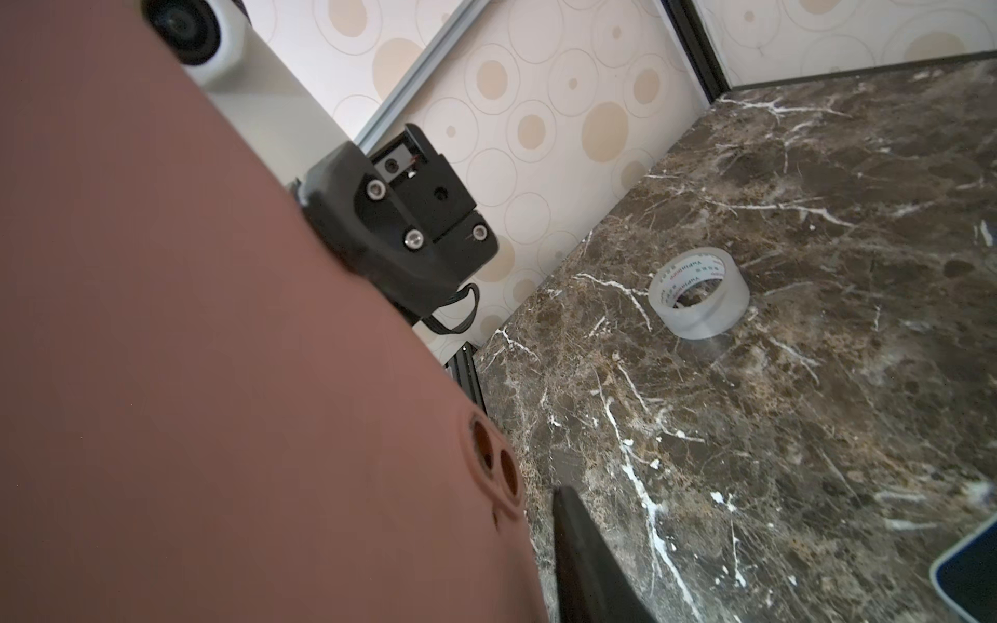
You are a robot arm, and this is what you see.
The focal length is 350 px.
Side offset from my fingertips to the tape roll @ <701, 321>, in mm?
Right: 227 mm
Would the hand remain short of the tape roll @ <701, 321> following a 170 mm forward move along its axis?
Yes
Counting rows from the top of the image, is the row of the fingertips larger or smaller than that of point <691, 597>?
Smaller
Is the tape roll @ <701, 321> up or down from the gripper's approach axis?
Down
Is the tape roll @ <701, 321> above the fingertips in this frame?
Yes
